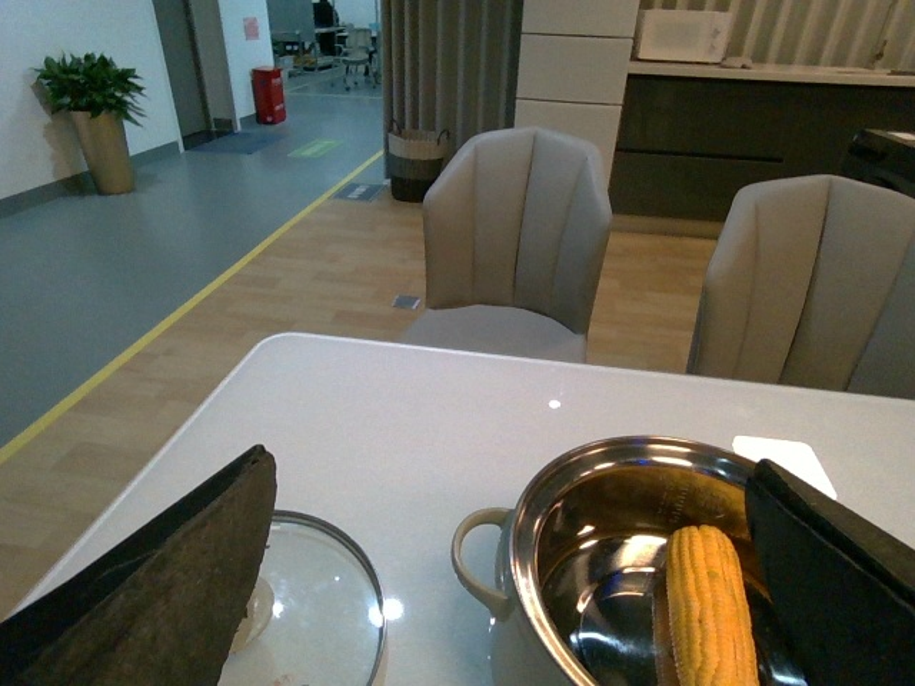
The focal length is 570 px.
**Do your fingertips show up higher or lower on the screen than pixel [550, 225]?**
lower

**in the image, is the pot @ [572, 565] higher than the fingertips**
no

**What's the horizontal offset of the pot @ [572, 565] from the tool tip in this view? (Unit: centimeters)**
8 centimeters to the right

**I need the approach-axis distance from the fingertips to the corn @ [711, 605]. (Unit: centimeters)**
about 15 centimeters

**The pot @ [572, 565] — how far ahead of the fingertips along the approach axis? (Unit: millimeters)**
about 212 millimeters

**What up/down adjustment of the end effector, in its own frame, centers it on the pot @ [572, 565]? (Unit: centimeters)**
28 centimeters down

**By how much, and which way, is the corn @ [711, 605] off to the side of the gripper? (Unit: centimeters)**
15 centimeters to the right

